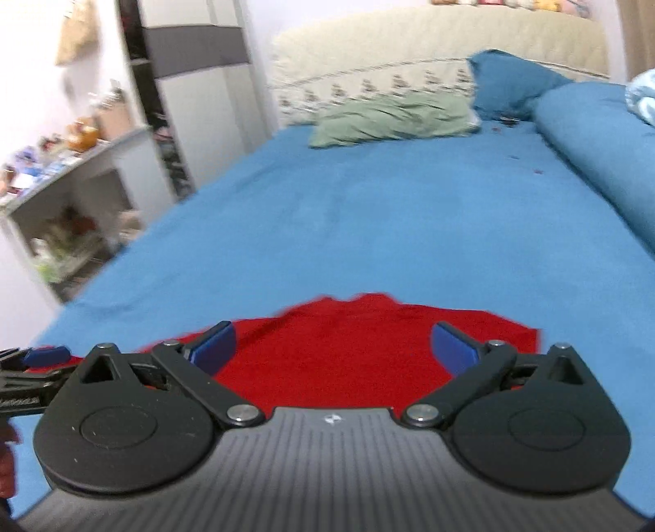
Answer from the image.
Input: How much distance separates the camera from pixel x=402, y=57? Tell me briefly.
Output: About 119.3 cm from the camera.
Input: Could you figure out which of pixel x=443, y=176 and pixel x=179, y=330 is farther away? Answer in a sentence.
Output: I think pixel x=443, y=176.
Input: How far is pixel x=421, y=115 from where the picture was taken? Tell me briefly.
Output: Roughly 101.3 cm.
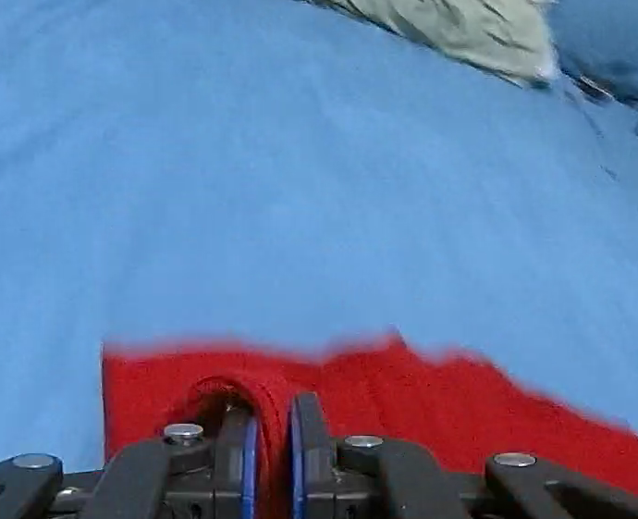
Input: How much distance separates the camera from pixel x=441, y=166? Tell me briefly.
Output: About 78.9 cm from the camera.
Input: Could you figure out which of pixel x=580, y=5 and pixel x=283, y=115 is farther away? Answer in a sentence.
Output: I think pixel x=580, y=5.
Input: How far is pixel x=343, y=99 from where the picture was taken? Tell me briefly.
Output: Roughly 83.5 cm.
